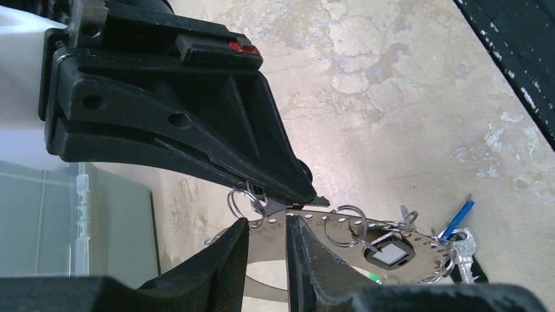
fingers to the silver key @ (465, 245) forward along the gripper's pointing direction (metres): 0.032
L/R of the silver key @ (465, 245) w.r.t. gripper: right
